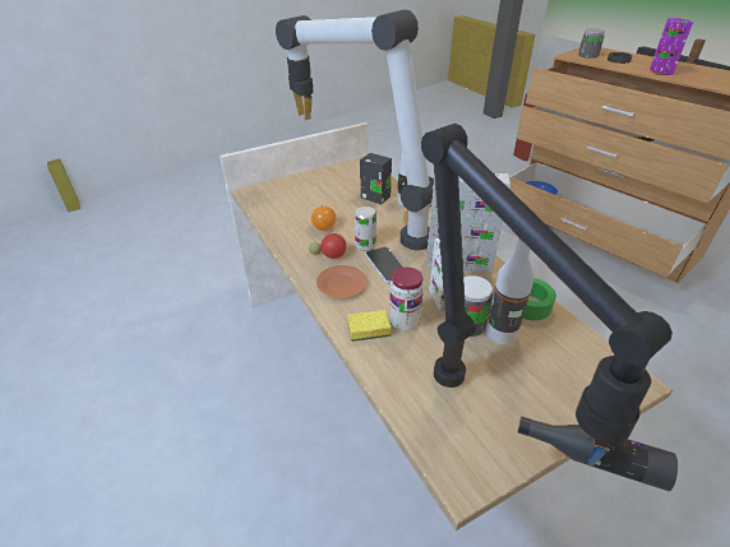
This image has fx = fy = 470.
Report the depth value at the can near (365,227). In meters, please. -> Maybe 1.38 m.
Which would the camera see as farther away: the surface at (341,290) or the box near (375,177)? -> It would be the box near (375,177).
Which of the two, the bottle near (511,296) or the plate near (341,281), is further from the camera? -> I think the plate.
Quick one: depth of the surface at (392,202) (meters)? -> Around 1.67 m.
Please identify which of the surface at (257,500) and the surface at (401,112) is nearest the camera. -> It looks like the surface at (401,112) is nearer.
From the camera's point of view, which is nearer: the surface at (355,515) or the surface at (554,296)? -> The surface at (554,296) is the nearer one.
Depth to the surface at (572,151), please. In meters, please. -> 2.12 m from the camera.
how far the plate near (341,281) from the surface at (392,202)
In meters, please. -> I get 0.47 m.
